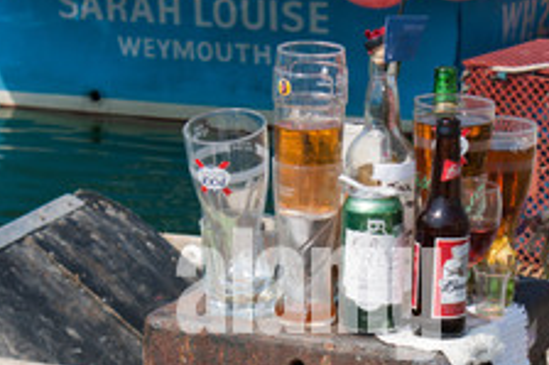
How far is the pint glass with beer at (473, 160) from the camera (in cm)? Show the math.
Opposite edges: (419, 95), (419, 211)
Physical span ~ 22.0 cm
Apparent span = 211 - 95 = 116 px
Focal length ~ 1450 px
Depth = focal length * physical span / apparent span = 1450 * 22.0 / 116 = 275.0 cm
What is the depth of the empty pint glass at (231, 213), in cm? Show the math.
Opposite edges: (224, 108), (236, 315)
Physical span ~ 39.2 cm
Apparent span = sqrt((236 - 224)**2 + (315 - 108)**2) = 207 px
Depth = focal length * physical span / apparent span = 1450 * 39.2 / 207 = 274.6 cm
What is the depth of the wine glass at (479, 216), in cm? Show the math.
Opposite edges: (470, 177), (479, 262)
Physical span ~ 16.0 cm
Apparent span = sqrt((479 - 470)**2 + (262 - 177)**2) = 85 px
Depth = focal length * physical span / apparent span = 1450 * 16.0 / 85 = 272.9 cm
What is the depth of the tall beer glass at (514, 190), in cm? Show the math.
Opposite edges: (517, 116), (495, 265)
Physical span ~ 29.3 cm
Apparent span = sqrt((517 - 495)**2 + (265 - 116)**2) = 151 px
Depth = focal length * physical span / apparent span = 1450 * 29.3 / 151 = 281.4 cm
